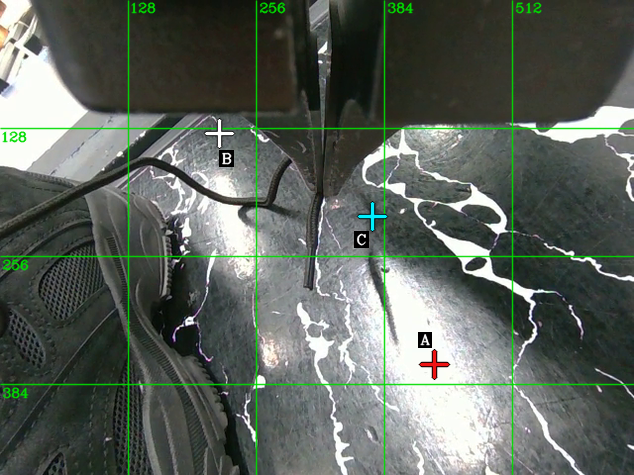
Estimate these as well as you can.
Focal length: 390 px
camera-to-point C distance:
7 inches.
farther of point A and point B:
Point B.
